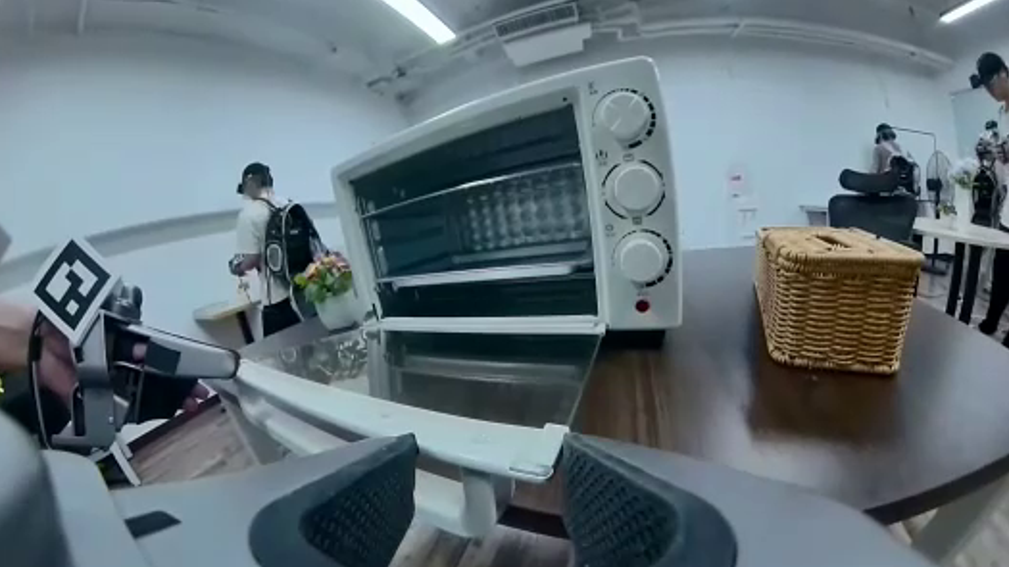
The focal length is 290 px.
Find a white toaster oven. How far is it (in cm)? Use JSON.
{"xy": [525, 210], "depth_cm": 52.3}
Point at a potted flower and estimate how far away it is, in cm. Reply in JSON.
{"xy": [325, 281], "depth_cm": 49.6}
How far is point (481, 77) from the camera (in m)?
3.396
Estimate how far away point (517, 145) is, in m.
0.326
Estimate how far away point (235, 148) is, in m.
1.857
